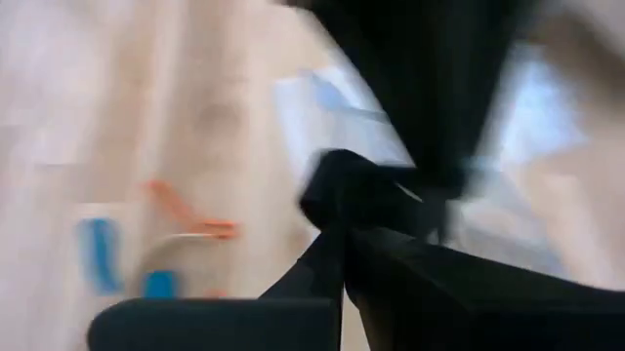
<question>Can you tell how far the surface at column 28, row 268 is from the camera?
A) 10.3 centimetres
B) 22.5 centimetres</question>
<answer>B)</answer>
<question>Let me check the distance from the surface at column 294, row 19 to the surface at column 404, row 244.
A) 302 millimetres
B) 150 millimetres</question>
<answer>A)</answer>
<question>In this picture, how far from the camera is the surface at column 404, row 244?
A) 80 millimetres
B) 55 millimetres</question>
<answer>A)</answer>
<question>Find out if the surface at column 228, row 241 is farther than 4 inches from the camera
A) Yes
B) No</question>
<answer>A)</answer>
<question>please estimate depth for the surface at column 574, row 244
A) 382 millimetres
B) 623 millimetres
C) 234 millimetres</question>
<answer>C)</answer>
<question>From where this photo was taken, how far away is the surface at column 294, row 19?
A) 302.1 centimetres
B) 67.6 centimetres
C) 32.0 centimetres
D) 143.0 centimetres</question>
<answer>C)</answer>
